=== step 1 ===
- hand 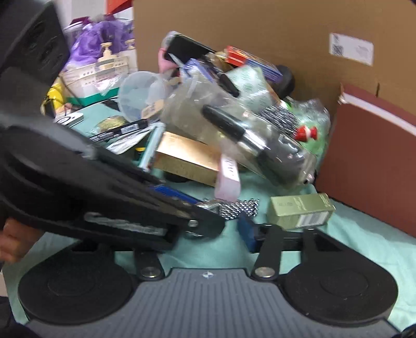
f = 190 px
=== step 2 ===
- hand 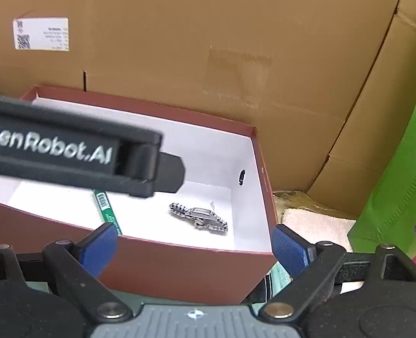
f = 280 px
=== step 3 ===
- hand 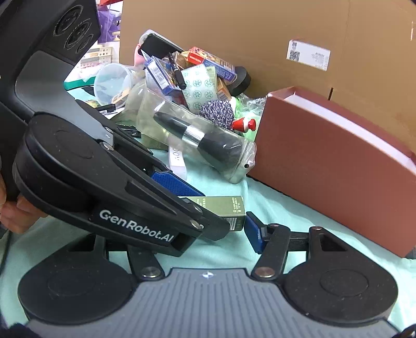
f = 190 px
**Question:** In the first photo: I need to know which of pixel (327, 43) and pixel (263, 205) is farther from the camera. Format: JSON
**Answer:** {"estimate": "pixel (327, 43)"}

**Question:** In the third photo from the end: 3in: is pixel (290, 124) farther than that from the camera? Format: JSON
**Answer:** {"estimate": true}

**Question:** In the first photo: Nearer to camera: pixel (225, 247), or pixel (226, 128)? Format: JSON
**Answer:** {"estimate": "pixel (225, 247)"}

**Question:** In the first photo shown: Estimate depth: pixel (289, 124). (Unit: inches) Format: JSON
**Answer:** {"estimate_in": 6.5}

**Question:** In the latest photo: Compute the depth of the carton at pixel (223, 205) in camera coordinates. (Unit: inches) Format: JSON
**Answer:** {"estimate_in": 5.7}

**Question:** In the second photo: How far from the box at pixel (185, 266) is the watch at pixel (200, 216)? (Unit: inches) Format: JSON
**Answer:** {"estimate_in": 4.9}

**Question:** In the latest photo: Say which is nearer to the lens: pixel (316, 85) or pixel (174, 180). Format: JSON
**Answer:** {"estimate": "pixel (174, 180)"}

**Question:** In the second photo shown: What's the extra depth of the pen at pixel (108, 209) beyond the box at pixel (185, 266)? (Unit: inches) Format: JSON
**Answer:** {"estimate_in": 4.2}

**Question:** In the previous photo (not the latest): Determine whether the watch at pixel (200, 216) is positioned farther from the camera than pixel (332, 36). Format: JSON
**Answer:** {"estimate": true}

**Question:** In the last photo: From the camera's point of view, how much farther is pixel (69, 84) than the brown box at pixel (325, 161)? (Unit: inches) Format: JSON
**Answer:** {"estimate_in": 12.3}

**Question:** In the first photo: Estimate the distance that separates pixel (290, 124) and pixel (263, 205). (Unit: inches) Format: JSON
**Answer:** {"estimate_in": 3.2}

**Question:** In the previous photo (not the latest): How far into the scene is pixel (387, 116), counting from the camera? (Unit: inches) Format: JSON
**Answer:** {"estimate_in": 12.6}

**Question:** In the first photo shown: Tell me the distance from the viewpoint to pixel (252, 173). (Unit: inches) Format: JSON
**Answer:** {"estimate_in": 8.5}

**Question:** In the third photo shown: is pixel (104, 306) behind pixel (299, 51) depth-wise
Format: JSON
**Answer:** {"estimate": false}

